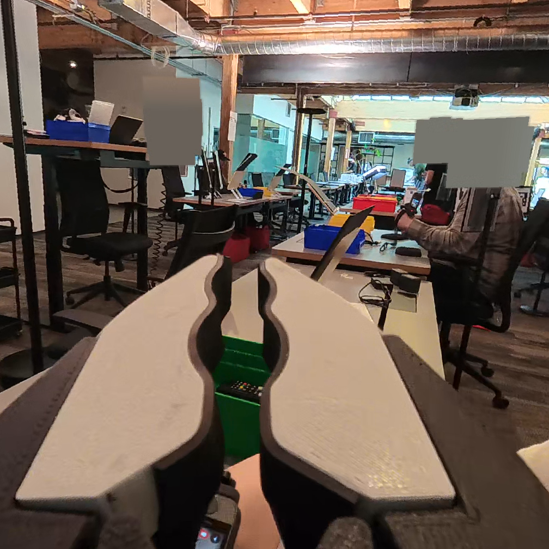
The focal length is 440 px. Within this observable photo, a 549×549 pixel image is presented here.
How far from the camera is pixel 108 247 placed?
2.919 m

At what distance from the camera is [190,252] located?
1.369 meters

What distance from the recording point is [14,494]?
0.196 feet

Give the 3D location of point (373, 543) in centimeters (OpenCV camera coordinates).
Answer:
(1.3, 3.8, 6.1)

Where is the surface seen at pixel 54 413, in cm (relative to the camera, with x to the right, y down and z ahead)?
(-3.8, 2.4, 7.2)

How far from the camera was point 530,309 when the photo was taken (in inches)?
161.54

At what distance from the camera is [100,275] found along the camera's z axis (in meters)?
4.191

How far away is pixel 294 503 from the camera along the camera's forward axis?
7.1 cm

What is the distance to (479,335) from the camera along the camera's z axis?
339.3 centimetres

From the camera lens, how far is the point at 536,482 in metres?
0.068

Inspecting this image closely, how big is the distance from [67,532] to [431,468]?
54mm

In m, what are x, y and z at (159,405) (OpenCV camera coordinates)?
(-0.021, 0.023, 0.076)

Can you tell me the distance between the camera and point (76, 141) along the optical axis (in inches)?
95.72
